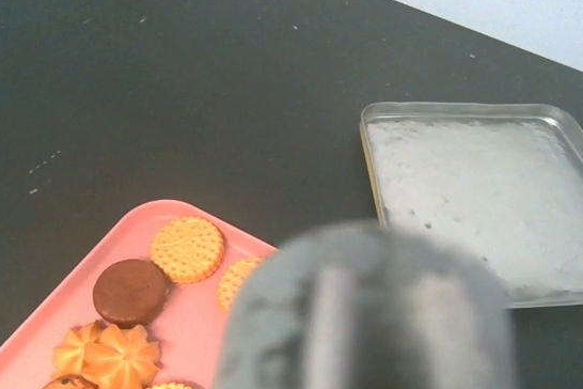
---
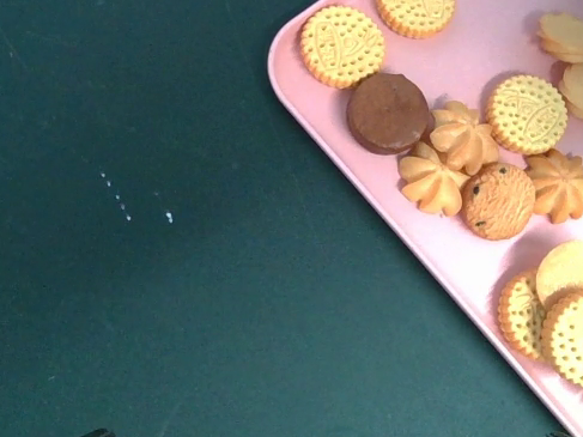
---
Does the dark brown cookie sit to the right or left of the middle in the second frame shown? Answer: Right.
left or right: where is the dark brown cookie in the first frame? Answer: Left.
